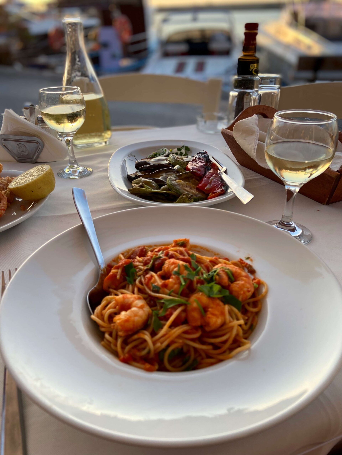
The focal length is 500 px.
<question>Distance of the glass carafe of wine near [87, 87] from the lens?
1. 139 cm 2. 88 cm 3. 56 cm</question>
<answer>2</answer>
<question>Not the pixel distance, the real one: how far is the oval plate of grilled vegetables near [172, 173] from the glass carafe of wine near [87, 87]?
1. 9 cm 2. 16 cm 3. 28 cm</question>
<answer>3</answer>
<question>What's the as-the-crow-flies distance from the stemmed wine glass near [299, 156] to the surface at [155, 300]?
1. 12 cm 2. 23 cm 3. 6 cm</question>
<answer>2</answer>
